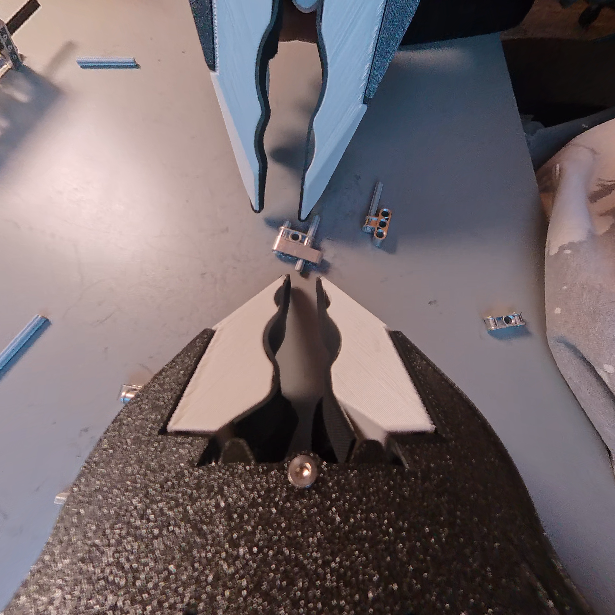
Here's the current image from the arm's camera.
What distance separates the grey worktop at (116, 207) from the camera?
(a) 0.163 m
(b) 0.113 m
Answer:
a
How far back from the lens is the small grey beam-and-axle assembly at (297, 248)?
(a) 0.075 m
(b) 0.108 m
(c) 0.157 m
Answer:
c
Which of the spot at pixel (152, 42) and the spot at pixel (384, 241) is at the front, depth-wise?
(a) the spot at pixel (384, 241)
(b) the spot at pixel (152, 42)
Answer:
a
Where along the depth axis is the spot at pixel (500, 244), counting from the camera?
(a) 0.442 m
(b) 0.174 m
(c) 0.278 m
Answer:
b
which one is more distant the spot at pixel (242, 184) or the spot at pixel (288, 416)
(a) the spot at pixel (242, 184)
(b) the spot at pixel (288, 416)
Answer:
a
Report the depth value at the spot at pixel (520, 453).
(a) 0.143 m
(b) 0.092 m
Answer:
a
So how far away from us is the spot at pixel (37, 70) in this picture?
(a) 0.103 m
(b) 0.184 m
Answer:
b
